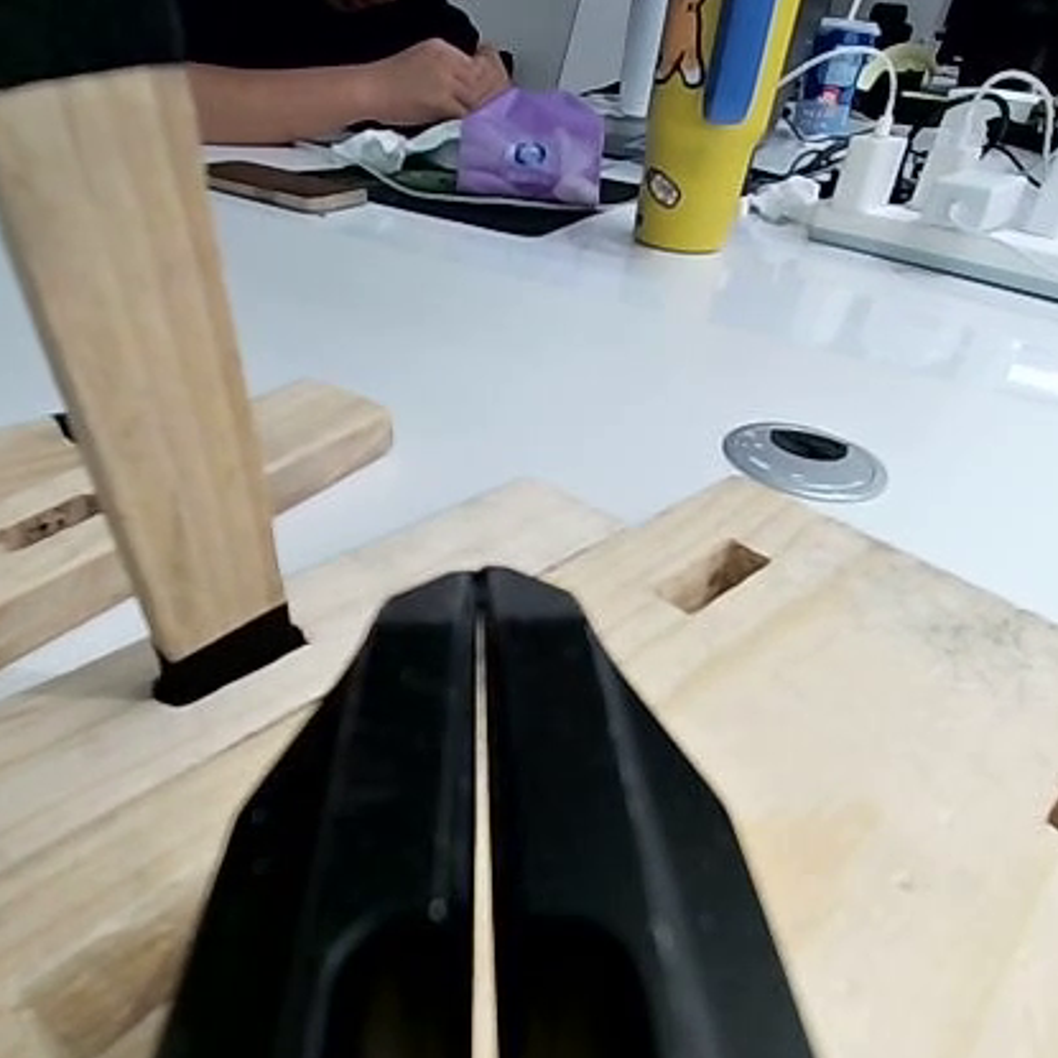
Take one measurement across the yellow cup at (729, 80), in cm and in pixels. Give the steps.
True span ≈ 7.5 cm
Edges: (659, 68), (774, 89)
Apparent span = √((774 - 659)² + (89 - 68)²) = 117 px
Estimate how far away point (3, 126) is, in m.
0.09
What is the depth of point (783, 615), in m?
0.17
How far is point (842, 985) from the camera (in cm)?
10.7
